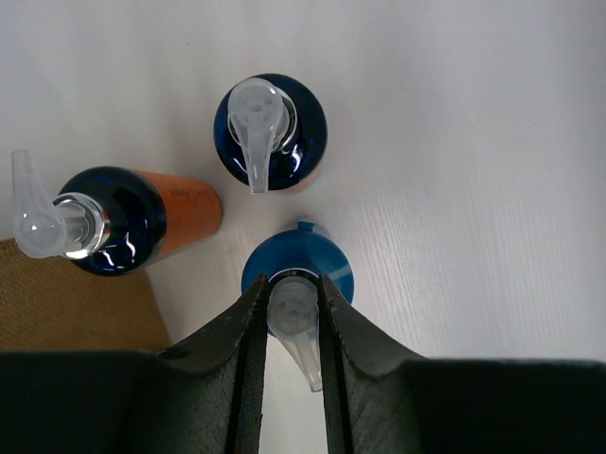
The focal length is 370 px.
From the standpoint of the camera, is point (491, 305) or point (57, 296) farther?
point (491, 305)

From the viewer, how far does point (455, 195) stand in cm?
30.8

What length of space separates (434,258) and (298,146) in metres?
0.194

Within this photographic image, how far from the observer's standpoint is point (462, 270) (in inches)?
12.29

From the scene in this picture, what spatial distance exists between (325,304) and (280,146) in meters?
0.066

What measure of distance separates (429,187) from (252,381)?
0.844 ft

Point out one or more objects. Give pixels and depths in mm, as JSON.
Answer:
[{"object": "light-blue cap", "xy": [298, 270], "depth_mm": 145}, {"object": "bag", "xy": [57, 303], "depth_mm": 234}]

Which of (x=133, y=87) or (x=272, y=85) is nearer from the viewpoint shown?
(x=272, y=85)

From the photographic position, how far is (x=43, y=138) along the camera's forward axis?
1.025 feet

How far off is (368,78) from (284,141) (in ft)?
0.628

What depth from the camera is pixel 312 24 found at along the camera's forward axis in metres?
0.301

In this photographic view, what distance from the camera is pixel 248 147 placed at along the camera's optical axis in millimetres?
135

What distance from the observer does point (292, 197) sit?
311 millimetres

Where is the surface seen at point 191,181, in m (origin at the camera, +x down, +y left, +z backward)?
(-0.035, 0.080, -0.267)

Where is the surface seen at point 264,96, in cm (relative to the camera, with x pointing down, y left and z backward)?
(-4.8, 1.4, -13.1)

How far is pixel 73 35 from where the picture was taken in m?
0.306

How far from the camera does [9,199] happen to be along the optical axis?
1.040ft

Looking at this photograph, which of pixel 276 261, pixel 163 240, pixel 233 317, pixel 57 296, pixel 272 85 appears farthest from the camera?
pixel 57 296
